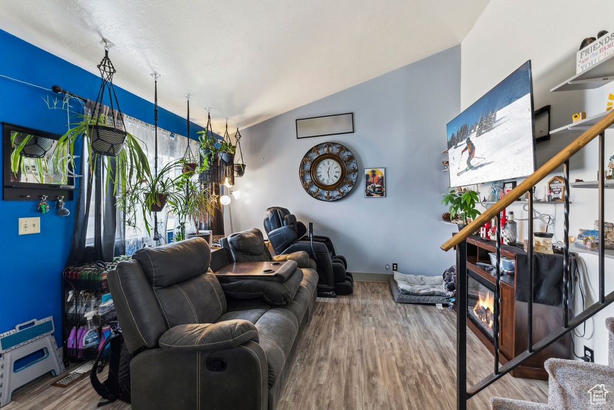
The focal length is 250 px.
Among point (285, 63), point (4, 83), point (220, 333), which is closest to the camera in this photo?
point (220, 333)

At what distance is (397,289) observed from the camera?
3.38m

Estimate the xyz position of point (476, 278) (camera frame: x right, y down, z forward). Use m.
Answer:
(1.63, 0.71, 2.44)

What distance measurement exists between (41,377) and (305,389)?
1.97 m

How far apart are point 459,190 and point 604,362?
2190 millimetres

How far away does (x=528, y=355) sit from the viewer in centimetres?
116

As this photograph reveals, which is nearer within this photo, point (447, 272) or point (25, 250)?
point (25, 250)

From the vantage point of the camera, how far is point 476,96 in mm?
3152

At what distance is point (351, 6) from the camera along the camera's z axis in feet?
7.65

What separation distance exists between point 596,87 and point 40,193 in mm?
4016

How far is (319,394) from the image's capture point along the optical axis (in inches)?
66.7

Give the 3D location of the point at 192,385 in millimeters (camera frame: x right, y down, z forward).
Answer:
(-565, 894, 1257)

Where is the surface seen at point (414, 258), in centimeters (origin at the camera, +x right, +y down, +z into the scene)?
(167, 83, 396)

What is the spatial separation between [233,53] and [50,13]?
4.11 ft

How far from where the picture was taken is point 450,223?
353cm

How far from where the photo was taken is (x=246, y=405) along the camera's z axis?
47.3 inches

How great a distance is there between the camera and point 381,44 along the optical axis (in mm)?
3102

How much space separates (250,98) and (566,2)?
3.14m

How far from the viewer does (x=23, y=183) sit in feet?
6.11

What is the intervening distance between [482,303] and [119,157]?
11.5 feet

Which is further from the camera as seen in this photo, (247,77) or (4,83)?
(247,77)

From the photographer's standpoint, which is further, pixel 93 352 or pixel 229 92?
pixel 229 92

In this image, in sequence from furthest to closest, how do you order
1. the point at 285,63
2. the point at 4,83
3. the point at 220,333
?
1. the point at 285,63
2. the point at 4,83
3. the point at 220,333
